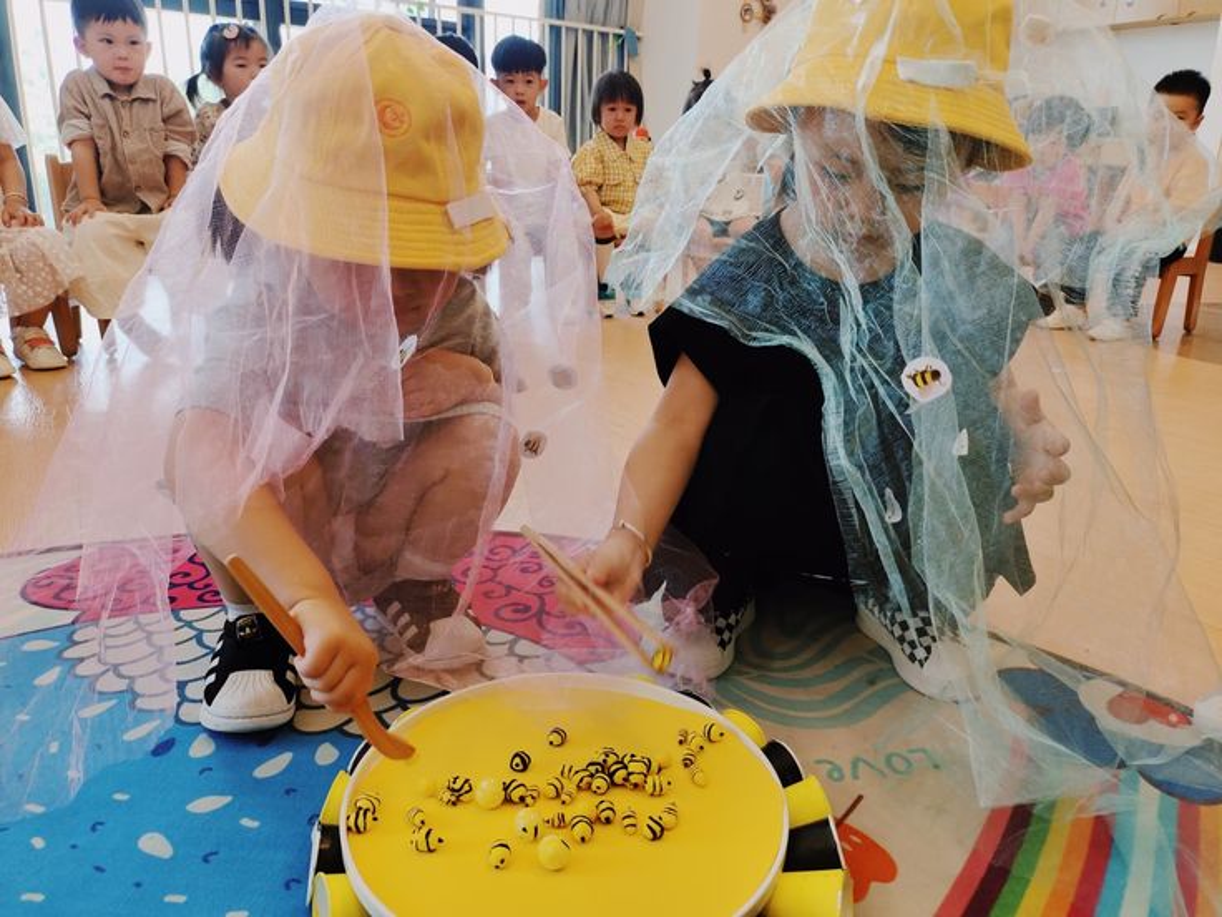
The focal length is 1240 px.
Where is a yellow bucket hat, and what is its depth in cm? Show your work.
Location: (367, 153)
Endpoints: (264, 77), (503, 250)
Apparent size = sqrt((503 - 264)^2 + (250 - 77)^2) = 295 px
Real size: about 23.4 cm
Distance = focal length * real size / apparent size = 1240 * 23.4 / 295 = 98.4 cm
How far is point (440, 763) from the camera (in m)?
1.029
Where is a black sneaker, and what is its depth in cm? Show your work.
Location: (249, 678)
Endpoints: (239, 731), (261, 615)
Apparent size = sqrt((261 - 239)^2 + (731 - 615)^2) = 118 px
Real size: about 11.3 cm
Distance = focal length * real size / apparent size = 1240 * 11.3 / 118 = 118.7 cm
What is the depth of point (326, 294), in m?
1.009
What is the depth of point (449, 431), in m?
1.217
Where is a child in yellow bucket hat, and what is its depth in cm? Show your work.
Location: (331, 364)
Endpoints: (316, 698), (376, 15)
Apparent size = sqrt((376 - 316)^2 + (698 - 15)^2) = 686 px
Real size: about 56.8 cm
Distance = focal length * real size / apparent size = 1240 * 56.8 / 686 = 102.7 cm
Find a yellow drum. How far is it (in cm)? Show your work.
Location: (578, 809)
Endpoints: (329, 804), (822, 809)
Apparent size = sqrt((822 - 329)^2 + (809 - 804)^2) = 493 px
Real size: about 38.8 cm
Distance = focal length * real size / apparent size = 1240 * 38.8 / 493 = 97.6 cm
